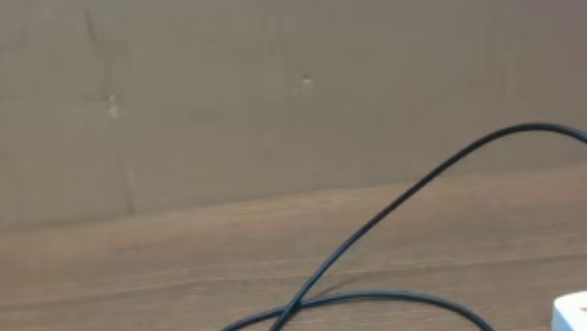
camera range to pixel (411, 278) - 46.3 centimetres
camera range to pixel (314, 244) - 53.0 centimetres
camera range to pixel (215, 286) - 48.4 centimetres
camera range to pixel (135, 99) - 60.1 centimetres
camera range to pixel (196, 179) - 62.9 centimetres
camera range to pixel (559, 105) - 60.9 centimetres
